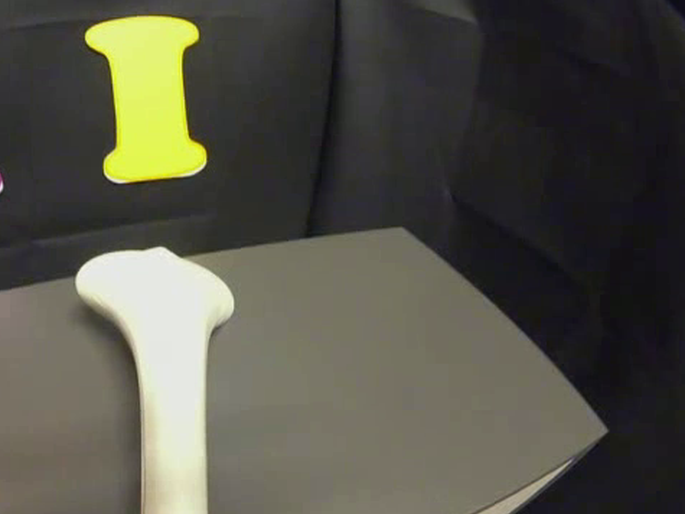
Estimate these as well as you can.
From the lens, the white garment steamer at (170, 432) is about 20.4 cm away.
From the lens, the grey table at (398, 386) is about 30.9 cm away.
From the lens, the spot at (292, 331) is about 34.3 cm away.
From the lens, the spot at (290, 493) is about 21.9 cm away.
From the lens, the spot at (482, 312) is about 40.4 cm away.
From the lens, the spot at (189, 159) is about 72.6 cm away.
